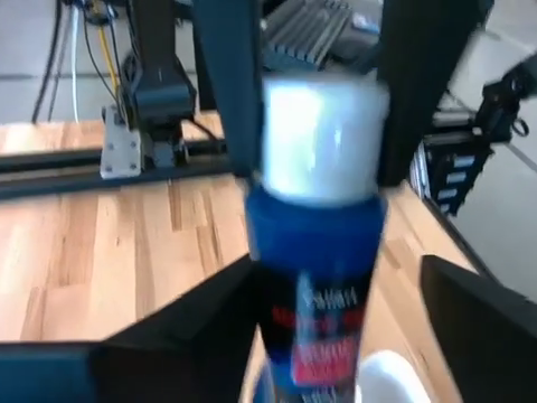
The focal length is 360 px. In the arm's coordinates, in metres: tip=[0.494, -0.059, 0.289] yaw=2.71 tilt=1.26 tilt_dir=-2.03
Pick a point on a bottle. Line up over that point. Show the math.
Bottle: at (314, 207)
Going straight down, the gripper lands at: (343, 267)
Offset right in the image ~ -0.012 m
Offset up in the image ~ -0.019 m, ignoring height (the point only appears above the landing spot because of the viewpoint)
Image right, in the arm's axes = (cos(yaw), sin(yaw)) = (cos(2.71), sin(2.71)) = (-0.908, 0.418)
Image up, in the arm's axes = (-sin(yaw), cos(yaw)) = (-0.418, -0.908)
Move = offset right * image right + offset up * image up = -0.012 * (-0.908, 0.418) + (-0.019) * (-0.418, -0.908) = (0.019, 0.012) m
Target = tip + move = (0.494, -0.059) + (0.019, 0.012) = (0.513, -0.047) m
Distance to move = sqrt(0.019**2 + 0.012**2) = 0.022 m
Lined up to begin with (within 0.02 m)? 0.022 >= 0.02, so no
